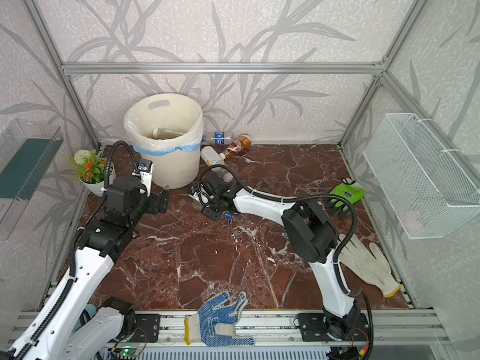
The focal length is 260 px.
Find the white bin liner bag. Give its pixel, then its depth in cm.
(155, 124), 107.5 cm
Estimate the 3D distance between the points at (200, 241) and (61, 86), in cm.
79.5
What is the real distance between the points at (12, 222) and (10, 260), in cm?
22.3
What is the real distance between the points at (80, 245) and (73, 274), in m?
0.057
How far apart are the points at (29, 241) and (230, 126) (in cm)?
89.2
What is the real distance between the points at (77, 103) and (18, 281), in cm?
66.9
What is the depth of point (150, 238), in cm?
94.0
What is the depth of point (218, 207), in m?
0.826
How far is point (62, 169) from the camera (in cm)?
101.5
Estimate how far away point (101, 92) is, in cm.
107.1
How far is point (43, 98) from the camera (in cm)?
90.4
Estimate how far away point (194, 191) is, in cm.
89.0
